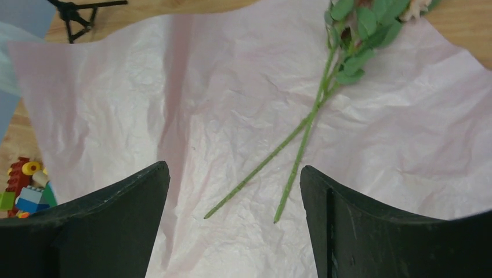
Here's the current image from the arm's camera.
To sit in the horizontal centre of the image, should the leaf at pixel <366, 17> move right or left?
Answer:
left
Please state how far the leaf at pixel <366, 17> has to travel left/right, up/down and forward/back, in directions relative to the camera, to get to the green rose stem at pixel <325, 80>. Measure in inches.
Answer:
1.6 in left; 2.7 in down; 1.0 in forward
